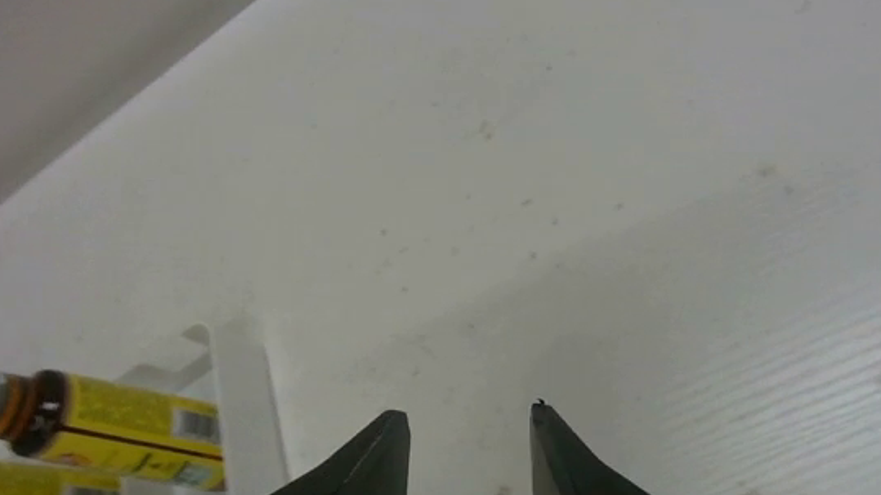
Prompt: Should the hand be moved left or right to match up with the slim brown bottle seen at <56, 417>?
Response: left

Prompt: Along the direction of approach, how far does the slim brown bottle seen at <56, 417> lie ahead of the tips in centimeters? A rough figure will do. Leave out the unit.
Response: 6

